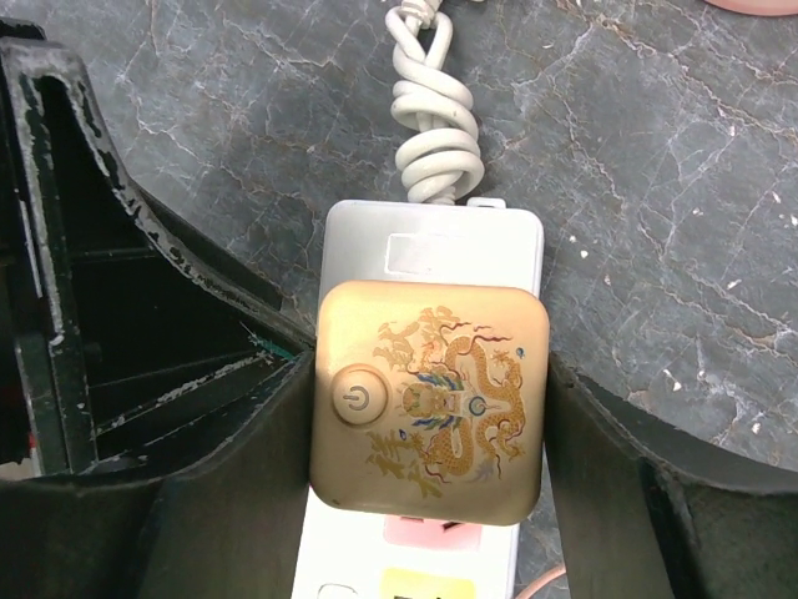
Of the beige cube adapter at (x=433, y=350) and the pink plug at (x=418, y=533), is the beige cube adapter the one that isn't nearer the camera?
no
If pixel rows were numbered from the bottom of the photo upward, which of the pink plug or the beige cube adapter would sit on a higher-numbered row?
the beige cube adapter
